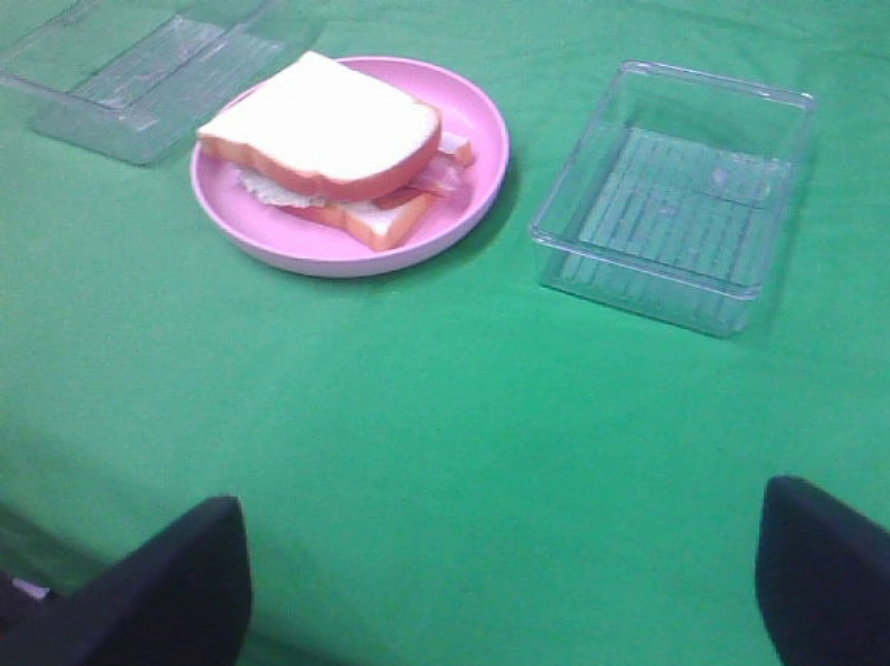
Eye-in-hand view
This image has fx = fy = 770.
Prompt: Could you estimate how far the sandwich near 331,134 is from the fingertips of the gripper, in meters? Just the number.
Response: 0.406

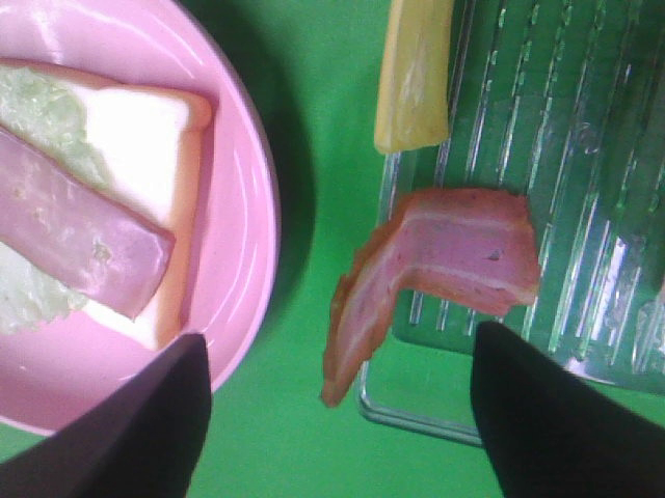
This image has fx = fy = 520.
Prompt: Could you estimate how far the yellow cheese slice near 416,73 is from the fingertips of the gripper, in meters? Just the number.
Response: 0.086

